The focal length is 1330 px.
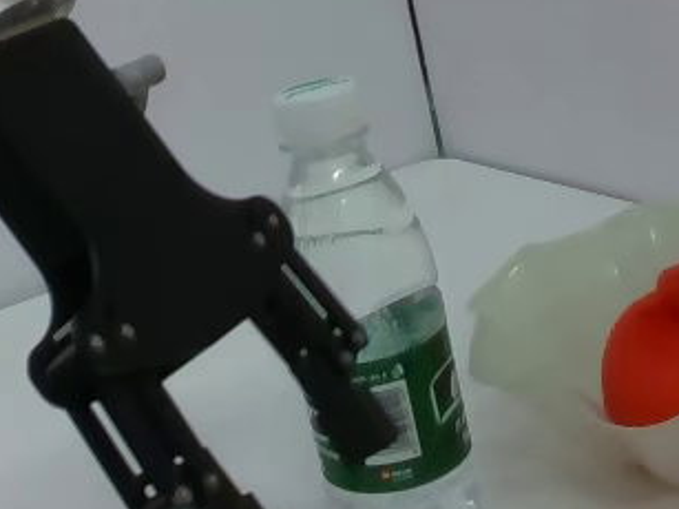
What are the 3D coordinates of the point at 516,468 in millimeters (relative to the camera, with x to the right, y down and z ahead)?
(73, 88, 561)

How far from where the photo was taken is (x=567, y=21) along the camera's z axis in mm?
836

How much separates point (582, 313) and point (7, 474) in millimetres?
290

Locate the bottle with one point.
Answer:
(372, 352)

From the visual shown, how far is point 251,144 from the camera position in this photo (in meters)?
0.976

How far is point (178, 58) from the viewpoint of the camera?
3.075ft

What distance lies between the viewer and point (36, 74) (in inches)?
13.53

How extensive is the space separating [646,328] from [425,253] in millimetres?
95

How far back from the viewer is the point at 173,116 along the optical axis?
0.947 m

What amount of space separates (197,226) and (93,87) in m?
0.046

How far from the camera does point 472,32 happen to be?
94.0cm

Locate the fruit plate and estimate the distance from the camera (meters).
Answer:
(571, 317), 0.609 meters

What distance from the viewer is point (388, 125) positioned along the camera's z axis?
1016 mm

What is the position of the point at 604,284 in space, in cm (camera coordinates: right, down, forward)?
(12.2, 1.4, 62.4)

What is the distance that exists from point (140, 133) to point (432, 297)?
17.6cm

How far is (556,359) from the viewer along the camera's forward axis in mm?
589

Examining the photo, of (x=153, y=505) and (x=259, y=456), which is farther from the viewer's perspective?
(x=259, y=456)

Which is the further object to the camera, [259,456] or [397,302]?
[259,456]

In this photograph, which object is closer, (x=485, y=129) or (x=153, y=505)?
(x=153, y=505)
